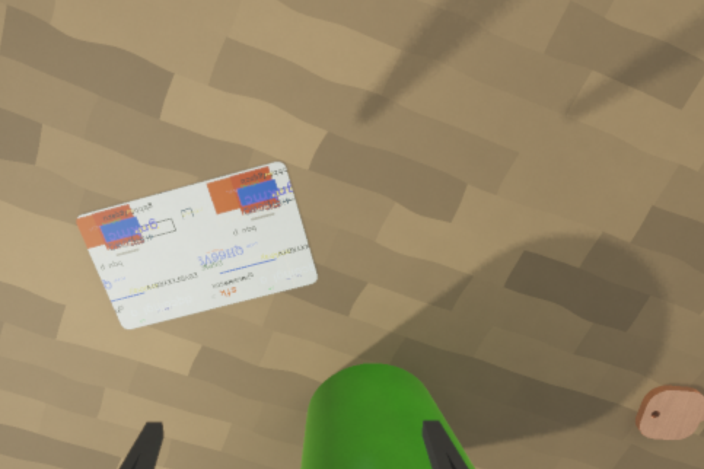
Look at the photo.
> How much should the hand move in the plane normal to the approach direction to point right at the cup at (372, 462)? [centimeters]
right 2.6 cm, then down 4.9 cm
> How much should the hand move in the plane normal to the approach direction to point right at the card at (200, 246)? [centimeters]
left 3.7 cm, then up 0.0 cm
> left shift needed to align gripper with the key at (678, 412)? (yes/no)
no
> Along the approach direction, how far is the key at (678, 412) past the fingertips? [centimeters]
8.9 cm
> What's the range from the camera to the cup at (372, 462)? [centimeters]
16.3 cm
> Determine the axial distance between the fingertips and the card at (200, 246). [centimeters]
9.2 cm
